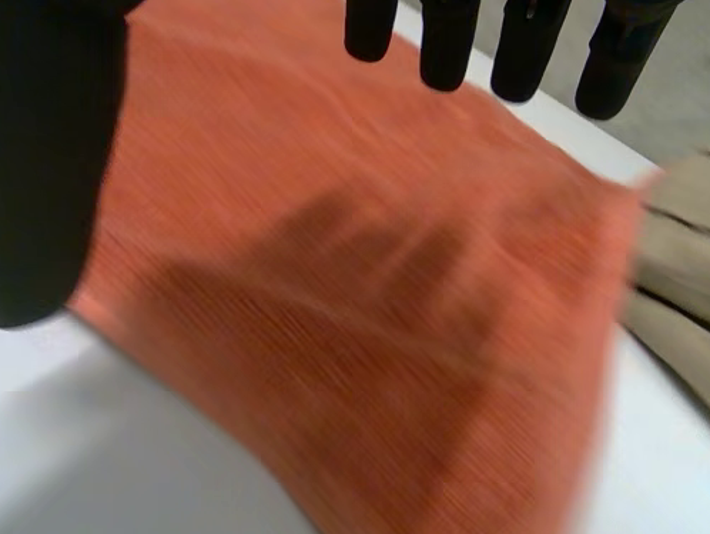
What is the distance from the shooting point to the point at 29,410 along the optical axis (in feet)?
0.400

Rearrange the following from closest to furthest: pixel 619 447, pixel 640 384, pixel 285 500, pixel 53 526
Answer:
pixel 53 526
pixel 285 500
pixel 619 447
pixel 640 384

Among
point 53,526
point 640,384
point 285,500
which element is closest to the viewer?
point 53,526

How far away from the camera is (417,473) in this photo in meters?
0.152

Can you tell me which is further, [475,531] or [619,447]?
[619,447]

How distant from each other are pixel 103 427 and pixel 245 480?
0.115 ft

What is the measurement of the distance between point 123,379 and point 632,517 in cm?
16.3

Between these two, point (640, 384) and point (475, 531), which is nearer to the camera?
point (475, 531)

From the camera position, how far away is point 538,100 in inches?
23.02

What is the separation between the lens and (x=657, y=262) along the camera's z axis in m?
0.259

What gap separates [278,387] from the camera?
15.5 centimetres

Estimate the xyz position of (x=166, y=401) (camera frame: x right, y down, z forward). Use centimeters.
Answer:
(-4.7, 3.3, 13.8)

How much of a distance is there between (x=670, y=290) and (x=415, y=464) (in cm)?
16.8

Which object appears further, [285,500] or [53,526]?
[285,500]

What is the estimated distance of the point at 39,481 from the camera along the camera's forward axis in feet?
0.368

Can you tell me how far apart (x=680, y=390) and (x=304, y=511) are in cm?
19.6

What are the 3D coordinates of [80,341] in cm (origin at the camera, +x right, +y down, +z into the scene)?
(-6.9, 1.9, 14.0)

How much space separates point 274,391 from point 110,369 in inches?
1.67

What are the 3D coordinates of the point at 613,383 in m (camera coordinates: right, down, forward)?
(0.108, 0.048, 0.234)

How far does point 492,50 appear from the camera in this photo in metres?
0.640

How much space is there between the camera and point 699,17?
0.545m

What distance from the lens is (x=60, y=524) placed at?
0.355 ft

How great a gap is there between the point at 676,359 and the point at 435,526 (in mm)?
165
